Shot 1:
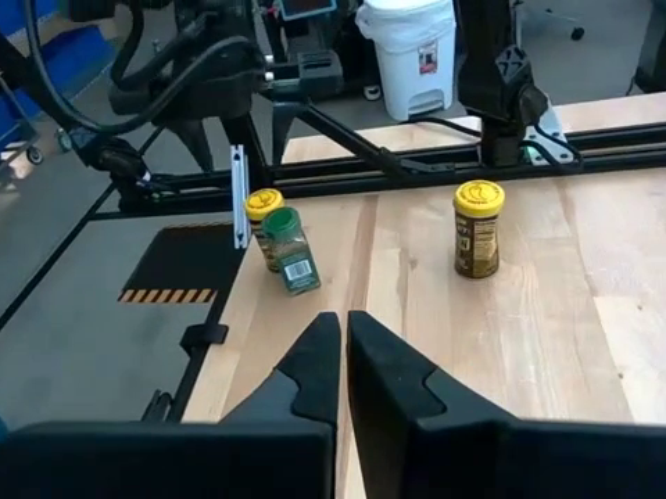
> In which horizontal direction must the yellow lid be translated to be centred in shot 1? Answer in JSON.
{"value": "left"}
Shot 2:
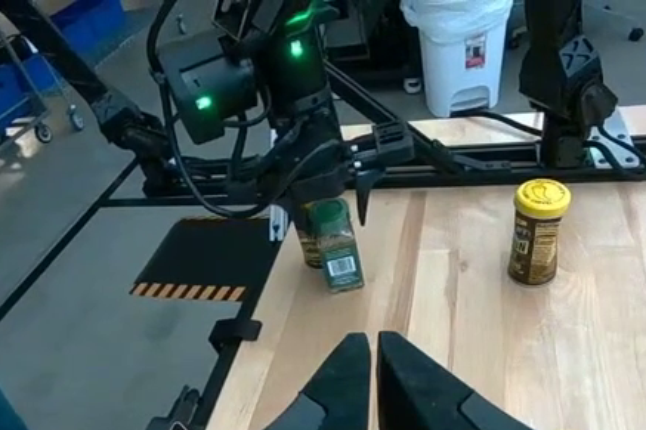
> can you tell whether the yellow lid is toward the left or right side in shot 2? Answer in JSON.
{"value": "right"}
